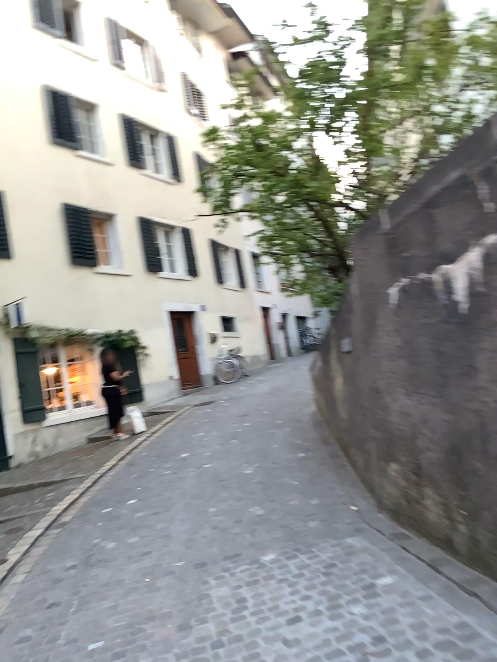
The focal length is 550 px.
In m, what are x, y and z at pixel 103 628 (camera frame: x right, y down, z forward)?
(-0.82, 1.74, 3.15)

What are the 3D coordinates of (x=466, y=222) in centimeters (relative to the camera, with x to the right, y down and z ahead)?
(115, -53, 289)

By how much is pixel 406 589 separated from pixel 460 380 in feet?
3.79

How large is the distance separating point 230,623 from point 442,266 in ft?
7.49

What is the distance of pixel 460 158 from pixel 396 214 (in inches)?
33.1

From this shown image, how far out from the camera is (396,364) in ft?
12.5

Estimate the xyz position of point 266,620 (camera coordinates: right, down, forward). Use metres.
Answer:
(0.10, 1.56, 2.89)

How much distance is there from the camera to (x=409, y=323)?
3598mm

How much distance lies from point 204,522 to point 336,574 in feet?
5.72

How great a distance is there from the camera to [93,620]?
129 inches

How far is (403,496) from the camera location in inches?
147

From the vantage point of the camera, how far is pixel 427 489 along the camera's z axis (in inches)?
134

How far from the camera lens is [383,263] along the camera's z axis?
3.94 metres

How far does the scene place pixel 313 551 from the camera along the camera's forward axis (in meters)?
3.69

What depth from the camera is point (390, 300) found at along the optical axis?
3.87 meters

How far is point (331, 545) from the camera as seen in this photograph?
372cm
